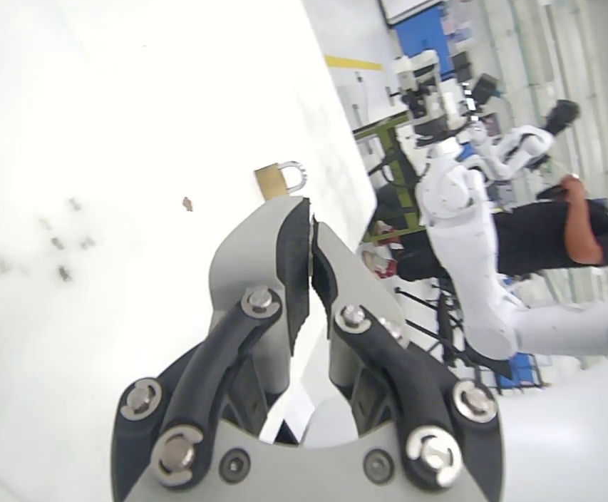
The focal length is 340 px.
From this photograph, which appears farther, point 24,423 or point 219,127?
point 219,127

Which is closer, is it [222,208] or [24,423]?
[24,423]

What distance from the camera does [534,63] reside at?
14.161ft

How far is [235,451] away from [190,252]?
25.8cm

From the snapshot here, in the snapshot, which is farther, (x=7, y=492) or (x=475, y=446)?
(x=7, y=492)

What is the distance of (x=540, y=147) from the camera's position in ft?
7.248

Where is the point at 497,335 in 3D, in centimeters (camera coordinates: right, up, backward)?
(36.7, -16.1, -63.6)

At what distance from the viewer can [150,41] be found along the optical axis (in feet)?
1.008

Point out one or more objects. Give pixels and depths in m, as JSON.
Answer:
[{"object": "padlock", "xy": [278, 180], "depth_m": 0.406}]

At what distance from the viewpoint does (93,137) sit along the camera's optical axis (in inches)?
9.58

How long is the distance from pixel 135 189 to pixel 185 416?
0.785 ft

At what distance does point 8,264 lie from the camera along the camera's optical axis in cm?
18.7

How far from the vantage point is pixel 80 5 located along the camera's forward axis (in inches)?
9.75

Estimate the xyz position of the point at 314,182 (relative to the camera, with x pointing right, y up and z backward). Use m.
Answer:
(0.017, 0.112, -0.556)

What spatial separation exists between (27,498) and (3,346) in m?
0.081

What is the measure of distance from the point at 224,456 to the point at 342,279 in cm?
5.4

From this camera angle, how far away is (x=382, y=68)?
447.2cm

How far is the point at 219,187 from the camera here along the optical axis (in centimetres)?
35.6
